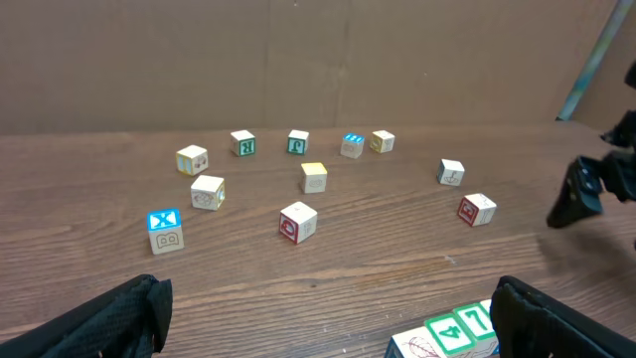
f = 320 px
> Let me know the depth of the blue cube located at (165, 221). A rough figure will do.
Depth: 32 cm.
